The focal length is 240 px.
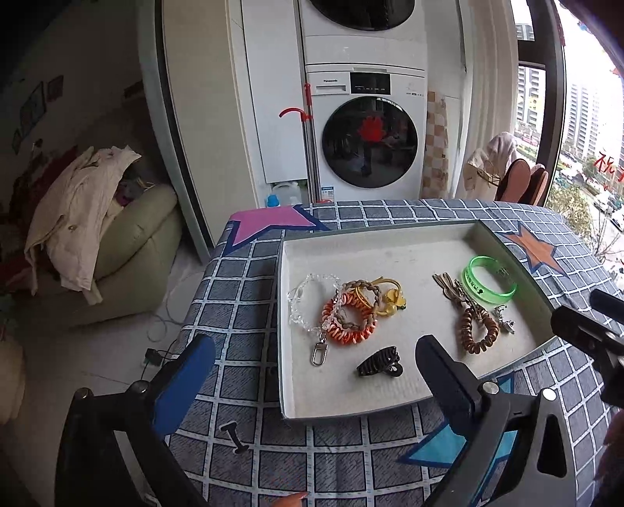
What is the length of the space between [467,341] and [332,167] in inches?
44.08

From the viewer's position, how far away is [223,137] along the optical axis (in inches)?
29.96

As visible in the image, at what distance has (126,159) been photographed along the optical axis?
2.278 feet

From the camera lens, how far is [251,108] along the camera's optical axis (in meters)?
0.920

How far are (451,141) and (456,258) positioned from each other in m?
1.293

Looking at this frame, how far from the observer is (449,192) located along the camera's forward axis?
1.313 metres

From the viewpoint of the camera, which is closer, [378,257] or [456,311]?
[456,311]

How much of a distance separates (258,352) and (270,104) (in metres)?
1.127

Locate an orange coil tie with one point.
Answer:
[351, 336]

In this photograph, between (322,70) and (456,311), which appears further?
(322,70)

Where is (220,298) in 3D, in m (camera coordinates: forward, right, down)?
(0.272, -0.114, 0.038)

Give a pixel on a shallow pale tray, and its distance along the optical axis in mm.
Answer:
(389, 254), 300 mm

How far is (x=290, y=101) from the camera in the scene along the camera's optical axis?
0.936m

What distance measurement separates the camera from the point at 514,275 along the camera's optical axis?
227 mm

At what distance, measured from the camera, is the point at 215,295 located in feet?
0.900

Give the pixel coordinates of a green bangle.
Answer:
(489, 282)

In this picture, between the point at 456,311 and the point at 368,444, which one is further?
the point at 456,311

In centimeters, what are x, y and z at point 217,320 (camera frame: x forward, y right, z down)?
(24.7, -10.7, 6.0)

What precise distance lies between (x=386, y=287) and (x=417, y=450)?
0.173 metres

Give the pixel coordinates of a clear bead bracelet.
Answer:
(301,305)

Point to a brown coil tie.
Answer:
(477,332)

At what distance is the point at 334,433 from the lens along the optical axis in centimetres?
15.3
